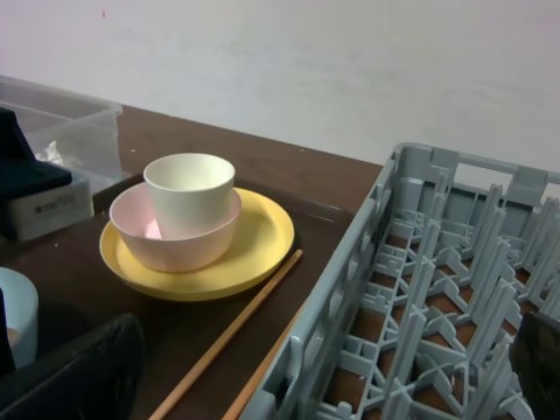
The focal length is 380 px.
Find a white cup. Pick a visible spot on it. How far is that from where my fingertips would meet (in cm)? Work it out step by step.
Where the fingertips would meet: at (321, 347), depth ≈ 9.5 cm
White cup: at (189, 179), depth ≈ 35.5 cm
Ahead = object depth - fingertip depth = 35.5 - 9.5 = 26.0 cm
Right of the fingertips ≈ -12.4 cm
Down from the fingertips ≈ -6.2 cm
Straight-line distance = √(ahead² + right² + down²) = √(26.0² + (-12.4)² + (-6.2)²) = 29.5 cm
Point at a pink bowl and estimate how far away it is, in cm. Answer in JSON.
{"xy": [181, 254], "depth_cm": 32.8}
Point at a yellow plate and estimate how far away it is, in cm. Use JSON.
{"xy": [253, 256], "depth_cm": 37.7}
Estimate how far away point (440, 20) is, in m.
0.508
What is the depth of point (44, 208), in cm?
17.6
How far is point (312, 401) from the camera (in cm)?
22.8
